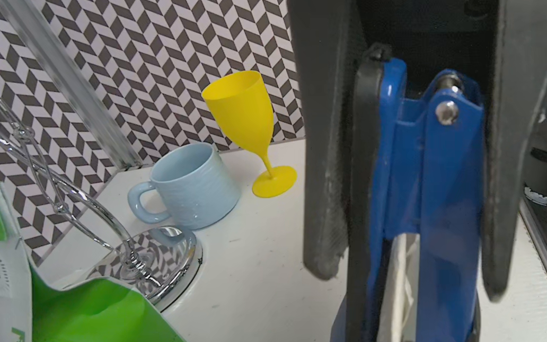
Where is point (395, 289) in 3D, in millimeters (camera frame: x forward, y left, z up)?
(93, -33, -31)

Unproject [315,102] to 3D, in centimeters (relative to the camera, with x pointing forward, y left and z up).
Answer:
(9.7, -1.2, 1.7)

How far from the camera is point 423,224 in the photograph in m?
0.089

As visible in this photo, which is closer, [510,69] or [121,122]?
[510,69]

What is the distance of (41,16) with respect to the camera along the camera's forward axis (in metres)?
0.725

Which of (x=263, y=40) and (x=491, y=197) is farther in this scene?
(x=263, y=40)

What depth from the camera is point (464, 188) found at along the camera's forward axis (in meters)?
0.083

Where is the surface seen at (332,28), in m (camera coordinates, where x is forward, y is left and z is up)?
(0.098, -0.017, 0.038)

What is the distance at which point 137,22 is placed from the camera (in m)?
0.701

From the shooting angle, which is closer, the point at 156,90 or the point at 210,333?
the point at 210,333

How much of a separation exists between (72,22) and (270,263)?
54.7 cm

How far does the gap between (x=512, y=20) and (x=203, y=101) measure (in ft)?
2.391

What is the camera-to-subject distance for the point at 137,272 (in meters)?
0.536

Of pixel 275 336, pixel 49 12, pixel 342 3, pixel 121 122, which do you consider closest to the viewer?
pixel 342 3

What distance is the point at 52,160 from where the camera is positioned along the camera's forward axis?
733mm

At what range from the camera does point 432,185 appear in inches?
3.37

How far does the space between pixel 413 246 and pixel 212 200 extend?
1.646 ft

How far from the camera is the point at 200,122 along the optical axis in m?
0.803

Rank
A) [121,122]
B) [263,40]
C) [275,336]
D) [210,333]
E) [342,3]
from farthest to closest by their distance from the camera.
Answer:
1. [121,122]
2. [263,40]
3. [210,333]
4. [275,336]
5. [342,3]

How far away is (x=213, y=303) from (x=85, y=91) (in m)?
0.499

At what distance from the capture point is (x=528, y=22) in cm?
7.2

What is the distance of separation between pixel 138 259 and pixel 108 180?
1.051 ft

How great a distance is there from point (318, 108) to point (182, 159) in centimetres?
55.1
